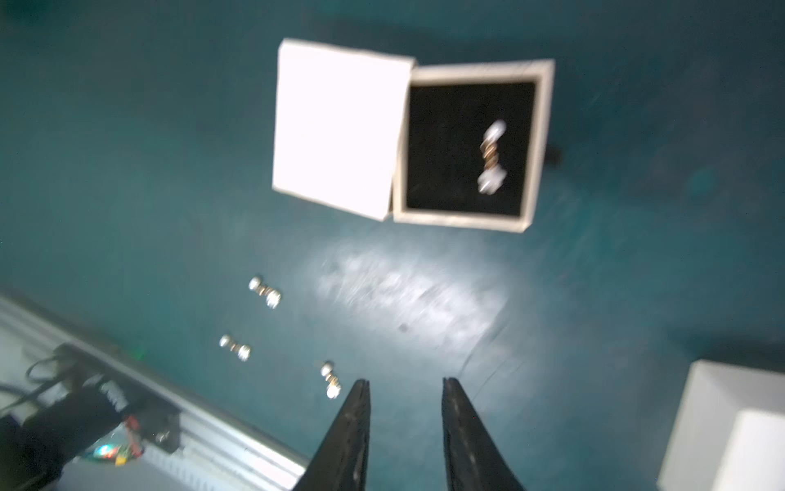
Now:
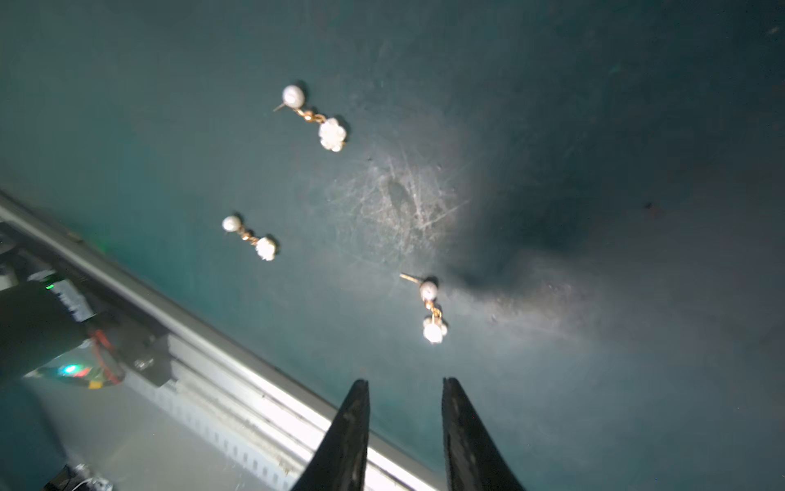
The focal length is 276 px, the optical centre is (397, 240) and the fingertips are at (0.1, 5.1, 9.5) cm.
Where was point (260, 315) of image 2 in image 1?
[242, 392]
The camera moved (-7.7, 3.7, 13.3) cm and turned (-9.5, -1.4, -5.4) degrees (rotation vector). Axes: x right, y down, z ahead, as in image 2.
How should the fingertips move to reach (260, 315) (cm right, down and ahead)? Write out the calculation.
In image 1: (242, 392)
Lens distortion: small
Corrected for the turn = (242, 392) rotated by (9.5, 1.4, 5.4) degrees = (250, 322)
Parallax in x = 250 - 260 = -10 px
Pixels from centre = 250 - 397 = -147 px
Depth = (focal length * move right - pixels from centre * move ahead) / parallax = (276 * (-7.7) - (-147) * 13.3) / (-10) = (-2125.2 - (-1955.1)) / (-10) = -170.1 / (-10) = 17.0 cm
Right of the camera ≈ -8.5 cm
Down from the camera ≈ 4.3 cm
Offset = (right, down, depth) - fingertips = (-8.5, 4.3, 17.0) - (0.1, 5.1, 9.5) = (-8.6, -0.8, 7.5) cm
Between the fingers? no
